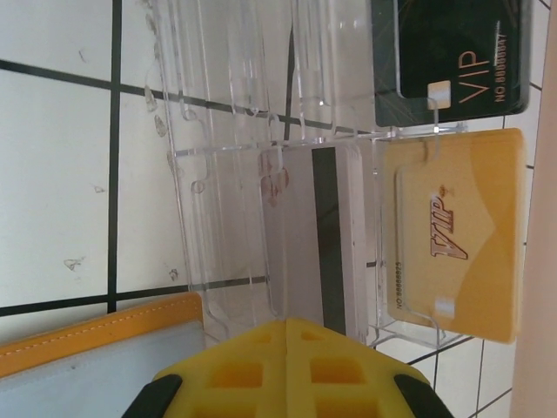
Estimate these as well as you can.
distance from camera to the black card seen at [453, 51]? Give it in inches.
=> The black card seen at [453, 51] sits about 5.4 in away.
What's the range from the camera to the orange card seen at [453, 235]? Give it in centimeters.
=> I'd say 15.1 cm.
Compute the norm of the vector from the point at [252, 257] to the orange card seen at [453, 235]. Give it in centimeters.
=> I'd say 10.9 cm.
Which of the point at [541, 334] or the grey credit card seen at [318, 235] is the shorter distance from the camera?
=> The closer one is the grey credit card seen at [318, 235].
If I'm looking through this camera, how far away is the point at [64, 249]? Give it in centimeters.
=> It's 15.1 cm away.
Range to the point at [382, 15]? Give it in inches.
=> Approximately 5.9 in.
